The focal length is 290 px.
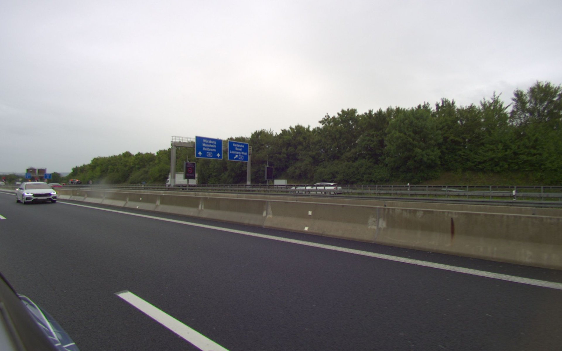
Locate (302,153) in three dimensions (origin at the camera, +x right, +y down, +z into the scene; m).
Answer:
(4.84, -3.80, 55.09)

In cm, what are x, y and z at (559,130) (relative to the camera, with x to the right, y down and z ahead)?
(3185, -477, 3293)

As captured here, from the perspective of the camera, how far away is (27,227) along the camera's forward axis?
9.53 meters

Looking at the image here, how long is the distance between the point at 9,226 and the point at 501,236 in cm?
1382

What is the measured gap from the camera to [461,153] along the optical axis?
1505 inches

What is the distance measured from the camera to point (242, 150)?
2179 inches

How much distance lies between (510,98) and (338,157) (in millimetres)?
25438

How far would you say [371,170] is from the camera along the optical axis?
44.8 meters

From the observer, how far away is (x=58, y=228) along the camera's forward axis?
30.8 ft

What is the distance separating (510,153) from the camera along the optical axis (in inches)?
1345

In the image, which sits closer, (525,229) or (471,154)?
(525,229)

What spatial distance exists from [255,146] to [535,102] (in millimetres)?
46904

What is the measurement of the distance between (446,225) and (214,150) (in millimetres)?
47371

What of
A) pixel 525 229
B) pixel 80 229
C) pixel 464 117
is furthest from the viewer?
pixel 464 117

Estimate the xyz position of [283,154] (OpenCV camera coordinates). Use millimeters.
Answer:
(1406, -4100, 60221)

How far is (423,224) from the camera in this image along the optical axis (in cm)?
604

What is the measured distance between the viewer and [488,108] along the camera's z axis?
38220 millimetres

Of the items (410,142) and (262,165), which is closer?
(410,142)

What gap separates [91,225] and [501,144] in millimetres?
42042

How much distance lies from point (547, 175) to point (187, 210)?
39.0 meters

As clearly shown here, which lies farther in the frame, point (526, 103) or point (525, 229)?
point (526, 103)

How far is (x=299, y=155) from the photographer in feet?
182

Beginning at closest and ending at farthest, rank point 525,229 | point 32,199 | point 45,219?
point 525,229
point 45,219
point 32,199
